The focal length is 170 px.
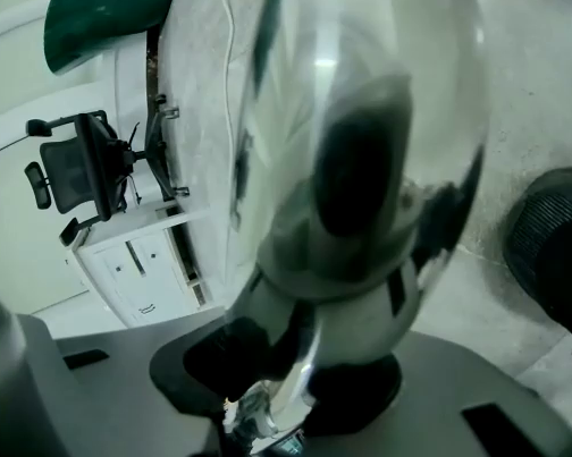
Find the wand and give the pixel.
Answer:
(364, 70)

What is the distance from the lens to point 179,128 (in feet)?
2.009

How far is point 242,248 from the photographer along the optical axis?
483mm

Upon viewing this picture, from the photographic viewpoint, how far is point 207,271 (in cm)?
109.6

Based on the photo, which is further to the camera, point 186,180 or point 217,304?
point 217,304

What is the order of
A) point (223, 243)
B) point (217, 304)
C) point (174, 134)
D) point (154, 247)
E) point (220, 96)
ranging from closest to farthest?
1. point (220, 96)
2. point (223, 243)
3. point (174, 134)
4. point (154, 247)
5. point (217, 304)

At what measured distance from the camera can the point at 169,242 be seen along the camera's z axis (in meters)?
1.000

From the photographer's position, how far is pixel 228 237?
1.746ft

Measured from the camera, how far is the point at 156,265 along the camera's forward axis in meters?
0.978

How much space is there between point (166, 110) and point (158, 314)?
4.711 ft

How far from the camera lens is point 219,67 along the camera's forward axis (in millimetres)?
274

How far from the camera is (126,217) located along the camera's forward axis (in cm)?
100.9

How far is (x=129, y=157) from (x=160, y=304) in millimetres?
1092

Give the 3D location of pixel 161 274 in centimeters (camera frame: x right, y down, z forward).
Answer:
(-88.0, 33.9, 103.1)

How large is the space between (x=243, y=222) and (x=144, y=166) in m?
1.264

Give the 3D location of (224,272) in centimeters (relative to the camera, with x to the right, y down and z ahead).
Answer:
(-27.8, 20.2, 73.6)

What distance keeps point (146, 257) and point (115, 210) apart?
36.9 centimetres

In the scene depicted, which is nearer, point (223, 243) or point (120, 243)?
point (223, 243)
